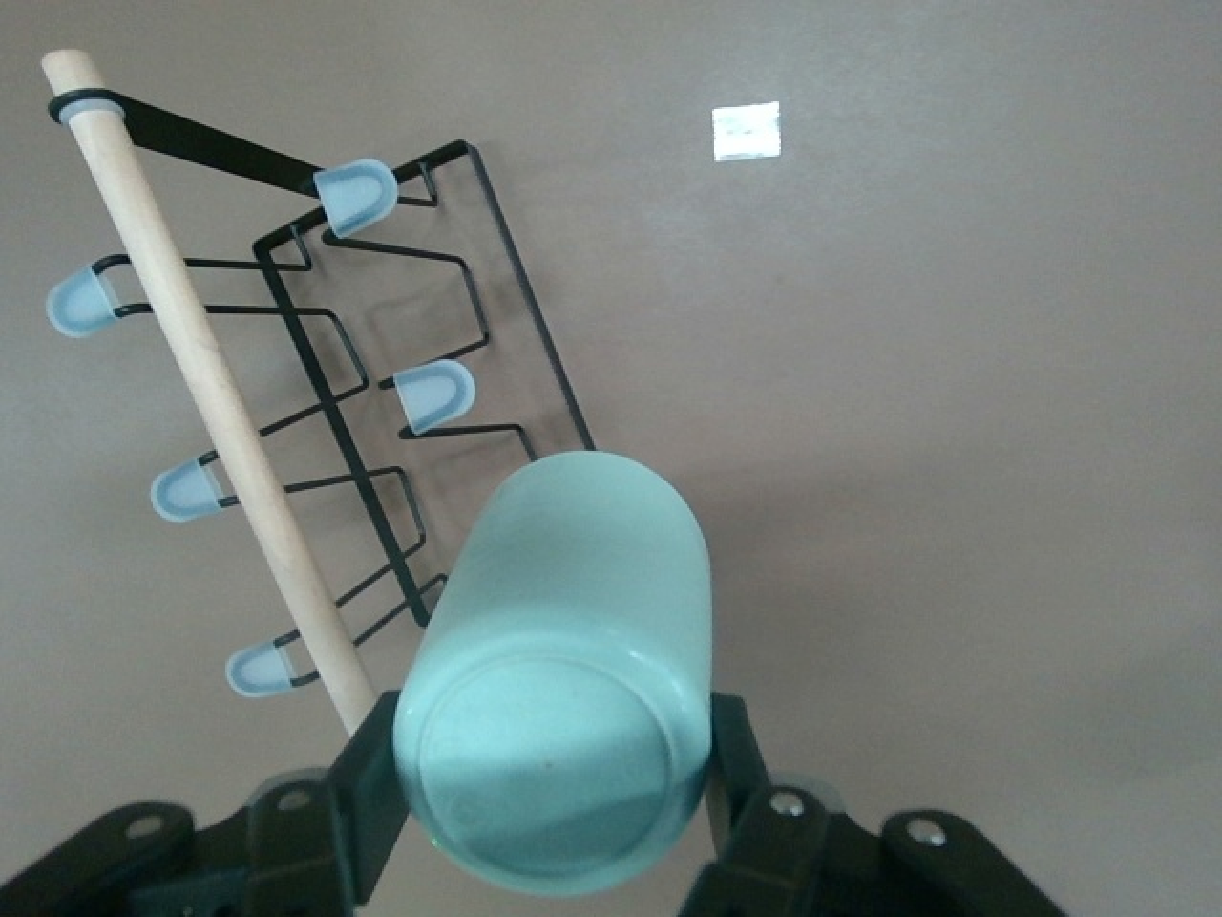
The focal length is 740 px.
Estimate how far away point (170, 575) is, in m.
0.440
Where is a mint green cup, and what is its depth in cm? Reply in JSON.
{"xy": [554, 711], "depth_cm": 12.1}
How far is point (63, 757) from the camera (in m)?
0.479
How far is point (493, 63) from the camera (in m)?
0.358
